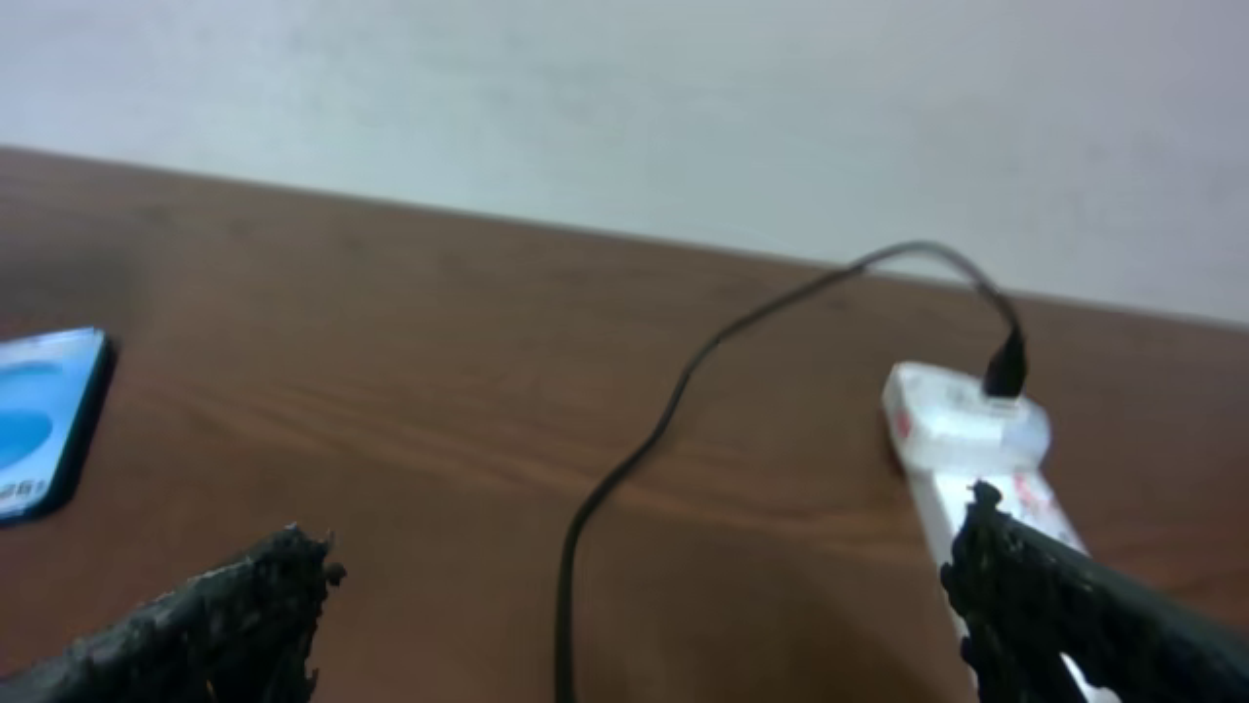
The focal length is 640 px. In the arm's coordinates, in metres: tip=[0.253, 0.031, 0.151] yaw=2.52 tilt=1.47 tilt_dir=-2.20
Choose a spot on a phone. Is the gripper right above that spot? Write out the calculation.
Phone: at (53, 364)
Spot straight below the gripper: below the image
Error right in the image ≈ -0.318 m
Error up in the image ≈ 0.242 m
Image right, in the arm's axes = (cos(yaw), sin(yaw)) = (cos(2.52), sin(2.52)) = (-0.813, 0.582)
Image up, in the arm's axes = (-sin(yaw), cos(yaw)) = (-0.582, -0.813)
Move = error right * image right + error up * image up = -0.318 * (-0.813, 0.582) + 0.242 * (-0.582, -0.813) = (0.118, -0.382) m
New position = tip + move = (0.253, 0.031) + (0.118, -0.382) = (0.371, -0.351) m
Length of the move = sqrt(0.118^2 + (-0.382)^2) = 0.400 m
Lined up (within 0.02 m)? 0.400 >= 0.02, so no
